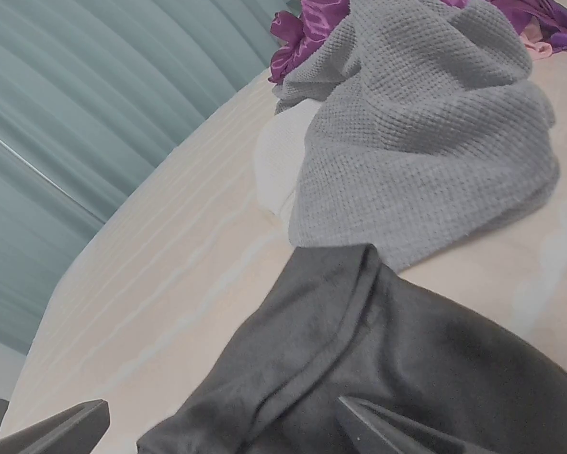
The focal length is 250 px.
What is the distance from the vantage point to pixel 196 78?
1124 millimetres

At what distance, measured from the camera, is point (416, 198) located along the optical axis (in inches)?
4.54

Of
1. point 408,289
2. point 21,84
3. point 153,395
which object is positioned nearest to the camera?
point 408,289

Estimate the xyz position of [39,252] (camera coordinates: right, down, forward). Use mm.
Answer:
(-1509, 82, 1074)

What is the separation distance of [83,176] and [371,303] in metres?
1.468

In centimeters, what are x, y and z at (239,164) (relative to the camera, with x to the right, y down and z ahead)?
(-5.9, -9.0, 35.4)

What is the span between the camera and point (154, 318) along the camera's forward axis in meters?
0.211

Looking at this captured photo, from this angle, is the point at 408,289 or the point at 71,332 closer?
the point at 408,289

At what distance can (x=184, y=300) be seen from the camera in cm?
20.5

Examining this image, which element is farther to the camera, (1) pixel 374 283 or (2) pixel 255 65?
(2) pixel 255 65

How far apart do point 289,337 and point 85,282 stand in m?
0.617

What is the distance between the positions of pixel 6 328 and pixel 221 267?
243.6 centimetres

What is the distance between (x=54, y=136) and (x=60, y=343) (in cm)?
113.5

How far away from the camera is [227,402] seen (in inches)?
3.86

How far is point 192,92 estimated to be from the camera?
1144 mm

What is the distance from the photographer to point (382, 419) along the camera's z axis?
6.4cm

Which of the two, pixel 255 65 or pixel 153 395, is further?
pixel 255 65

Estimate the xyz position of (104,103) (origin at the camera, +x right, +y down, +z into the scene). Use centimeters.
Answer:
(-80.7, -64.7, 96.2)

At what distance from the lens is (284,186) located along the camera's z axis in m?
0.205

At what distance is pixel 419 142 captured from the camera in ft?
0.385

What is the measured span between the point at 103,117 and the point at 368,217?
53.43 inches

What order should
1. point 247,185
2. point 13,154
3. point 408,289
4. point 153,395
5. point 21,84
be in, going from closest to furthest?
point 408,289, point 153,395, point 247,185, point 21,84, point 13,154

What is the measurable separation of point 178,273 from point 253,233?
0.321 feet
